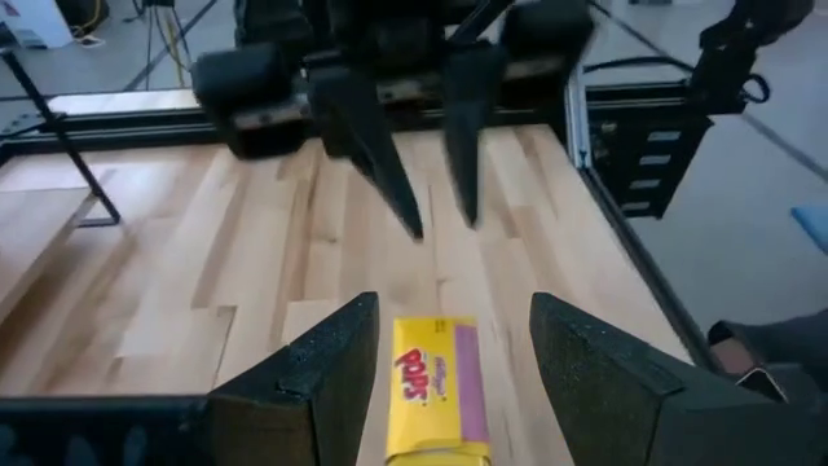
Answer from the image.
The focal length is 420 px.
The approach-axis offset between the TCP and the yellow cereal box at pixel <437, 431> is 3.1 cm.
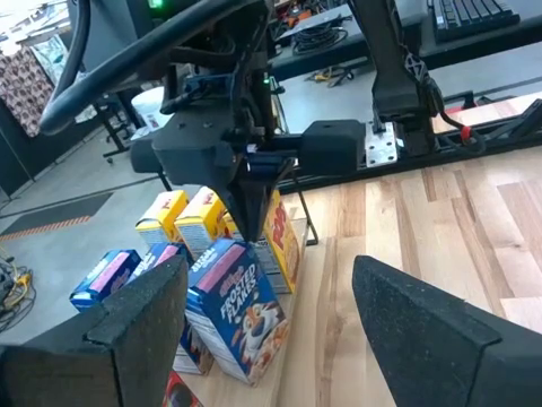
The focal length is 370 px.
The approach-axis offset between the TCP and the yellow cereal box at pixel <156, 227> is 29.6 cm.
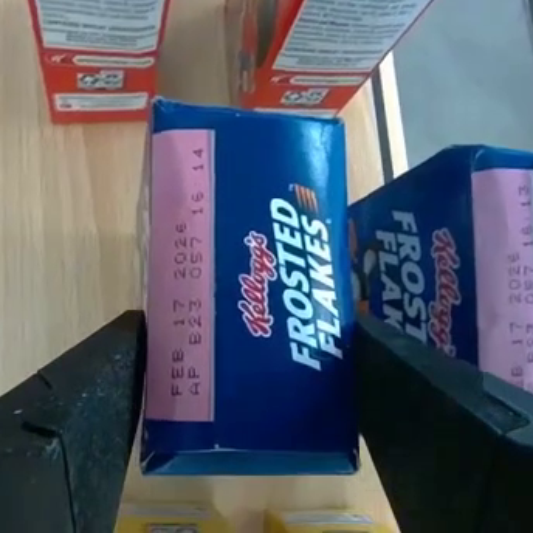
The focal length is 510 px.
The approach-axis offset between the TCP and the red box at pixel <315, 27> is 7.1 cm.
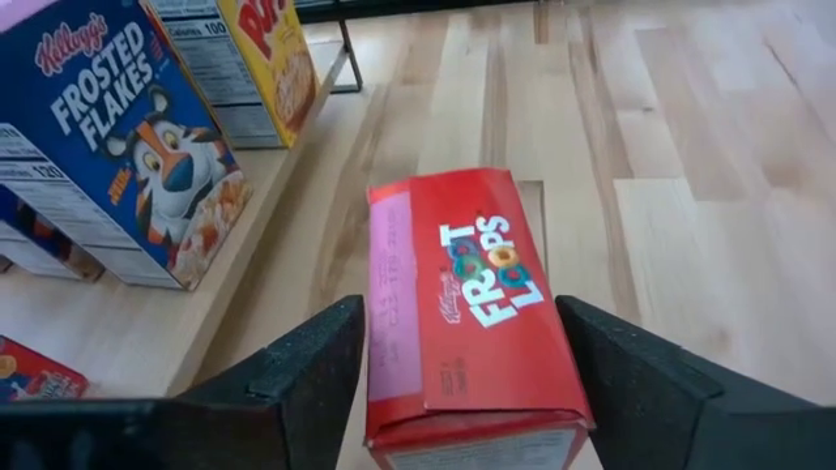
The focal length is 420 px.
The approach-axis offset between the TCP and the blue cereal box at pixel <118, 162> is 6.8 cm.
